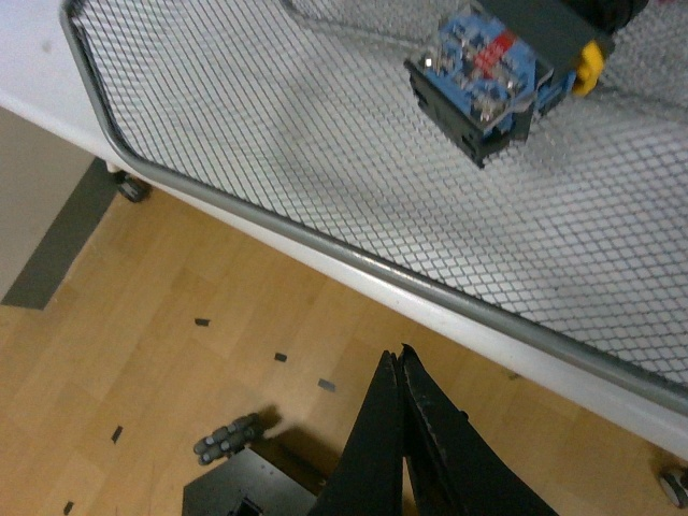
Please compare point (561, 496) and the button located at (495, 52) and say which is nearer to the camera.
button located at (495, 52)
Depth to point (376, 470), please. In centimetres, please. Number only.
6.5
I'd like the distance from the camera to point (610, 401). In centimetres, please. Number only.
19.5
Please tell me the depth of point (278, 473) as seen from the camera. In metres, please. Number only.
0.784
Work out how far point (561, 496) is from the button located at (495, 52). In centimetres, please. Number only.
93.0
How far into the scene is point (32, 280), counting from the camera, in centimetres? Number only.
110.9
